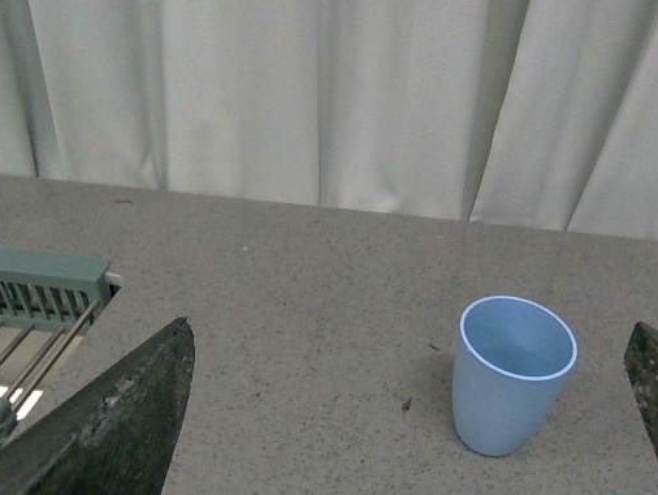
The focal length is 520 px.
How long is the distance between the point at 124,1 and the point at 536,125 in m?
0.491

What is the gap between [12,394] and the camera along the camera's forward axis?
1.527 ft

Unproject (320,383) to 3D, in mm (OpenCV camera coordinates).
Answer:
(-7, 114, 440)

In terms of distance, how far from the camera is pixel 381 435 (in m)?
0.399

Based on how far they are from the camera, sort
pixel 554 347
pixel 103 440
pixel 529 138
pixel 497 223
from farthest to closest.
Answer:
pixel 497 223, pixel 529 138, pixel 554 347, pixel 103 440

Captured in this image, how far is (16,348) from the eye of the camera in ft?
1.718

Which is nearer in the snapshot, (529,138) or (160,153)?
(529,138)

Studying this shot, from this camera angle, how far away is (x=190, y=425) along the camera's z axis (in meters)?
0.404

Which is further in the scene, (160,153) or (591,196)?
(160,153)

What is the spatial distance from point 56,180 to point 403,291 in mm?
508

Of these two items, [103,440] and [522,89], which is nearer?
[103,440]

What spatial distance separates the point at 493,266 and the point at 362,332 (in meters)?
0.193

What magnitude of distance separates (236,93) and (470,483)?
0.485 metres

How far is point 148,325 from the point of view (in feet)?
1.632

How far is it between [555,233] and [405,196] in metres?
0.200

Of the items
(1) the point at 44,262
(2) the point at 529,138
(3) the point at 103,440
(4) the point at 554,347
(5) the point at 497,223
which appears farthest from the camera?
(5) the point at 497,223

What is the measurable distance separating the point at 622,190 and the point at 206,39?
1.724 feet

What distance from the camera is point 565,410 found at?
1.382 ft

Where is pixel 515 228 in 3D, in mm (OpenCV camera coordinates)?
(241, -25, 657)

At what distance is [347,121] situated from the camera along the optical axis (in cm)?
63.5

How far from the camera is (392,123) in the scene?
2.050 feet

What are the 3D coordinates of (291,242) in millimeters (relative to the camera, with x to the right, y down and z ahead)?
(-43, -6, 616)

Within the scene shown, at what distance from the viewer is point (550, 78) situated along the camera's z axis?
555 mm
